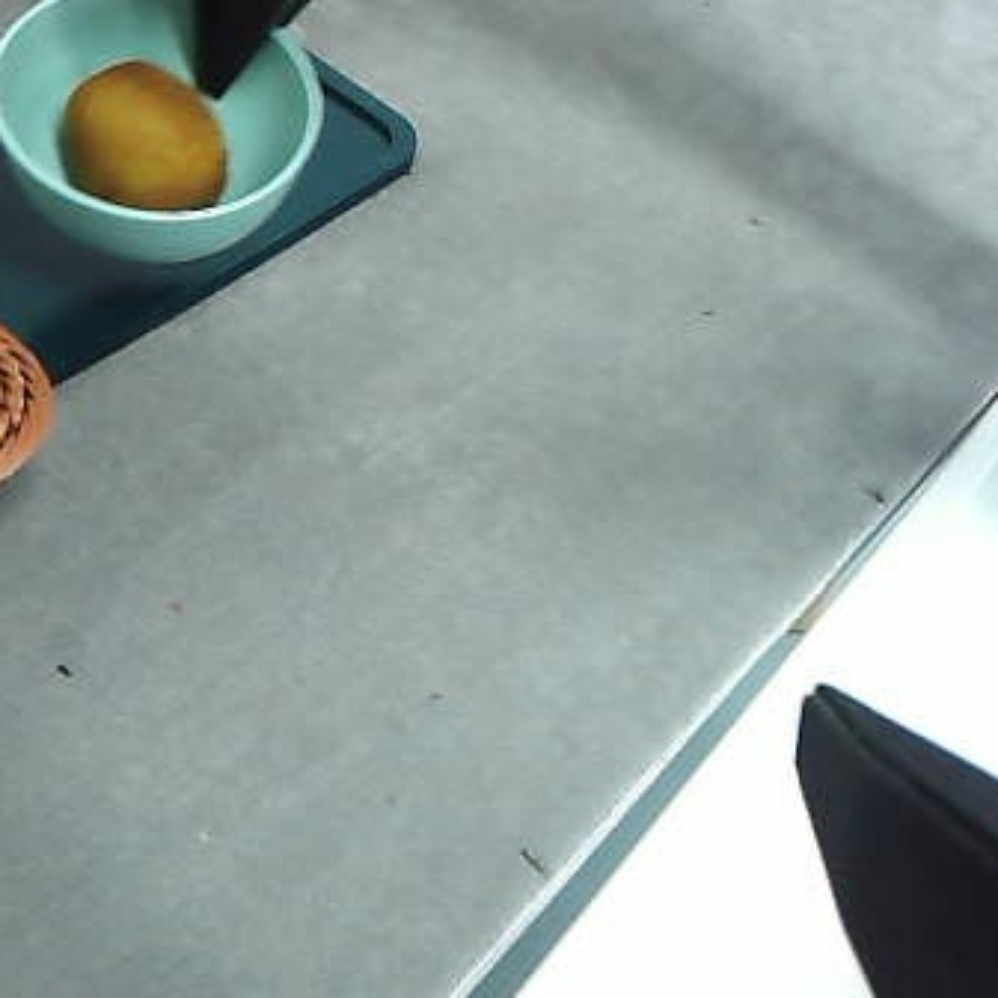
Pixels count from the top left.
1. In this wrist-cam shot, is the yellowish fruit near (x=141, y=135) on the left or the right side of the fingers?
left
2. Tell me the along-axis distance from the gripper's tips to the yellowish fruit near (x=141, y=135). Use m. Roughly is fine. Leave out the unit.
0.43
